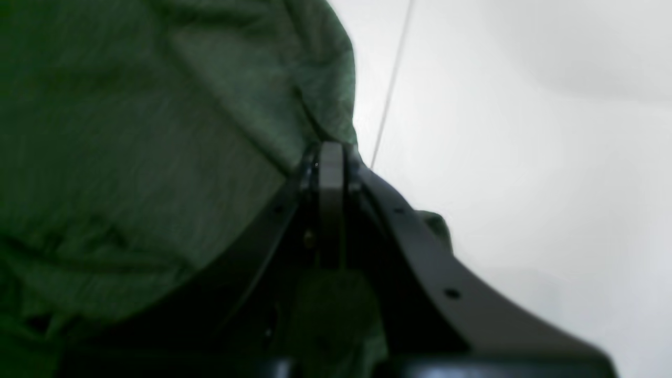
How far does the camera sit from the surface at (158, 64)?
Around 0.161 metres
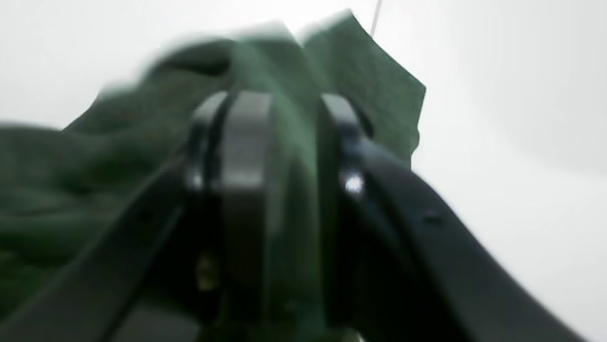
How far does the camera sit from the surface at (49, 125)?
Around 0.242 metres
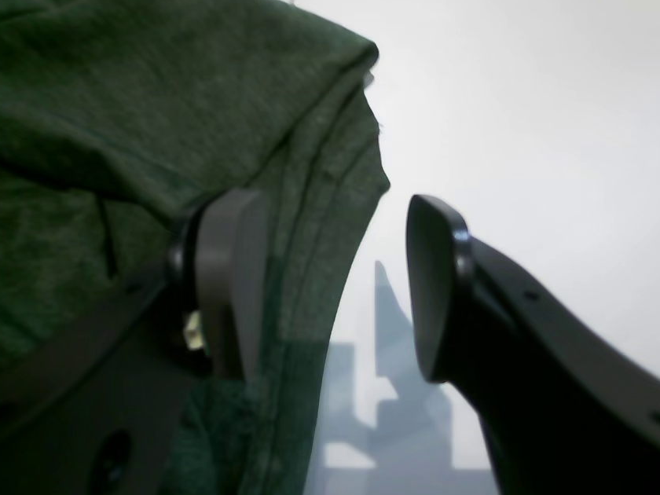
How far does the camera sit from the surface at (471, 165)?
Around 0.180 metres
